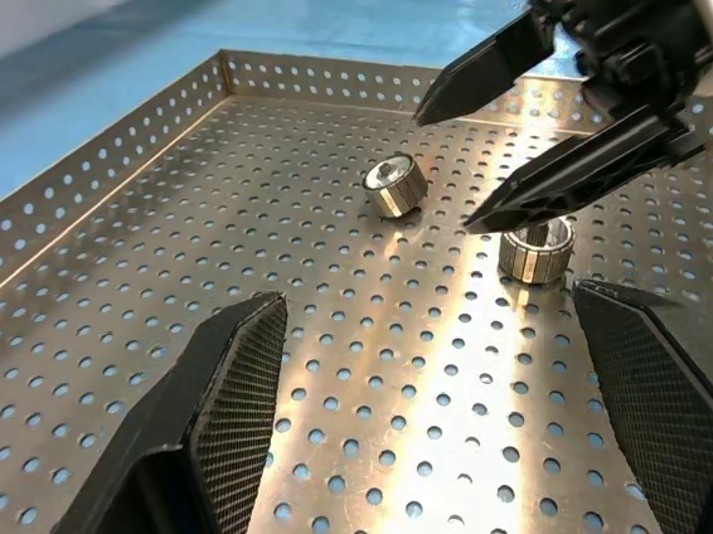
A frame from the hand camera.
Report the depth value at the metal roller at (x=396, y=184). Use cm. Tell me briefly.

Measured from the camera, the metal roller at (x=396, y=184) is 27.7 cm away.

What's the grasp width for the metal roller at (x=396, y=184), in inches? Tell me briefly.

The width of the metal roller at (x=396, y=184) is 1.3 in.

